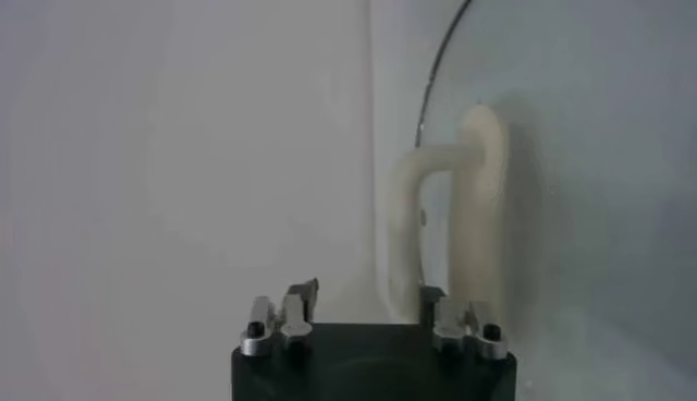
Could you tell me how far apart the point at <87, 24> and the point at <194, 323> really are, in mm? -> About 382 mm.
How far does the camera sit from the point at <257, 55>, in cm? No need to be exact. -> About 42 cm.
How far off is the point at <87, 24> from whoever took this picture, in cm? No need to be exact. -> About 39 cm.
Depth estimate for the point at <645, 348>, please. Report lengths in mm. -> About 121 mm.
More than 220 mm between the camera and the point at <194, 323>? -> Yes.
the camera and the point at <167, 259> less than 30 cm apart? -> No.
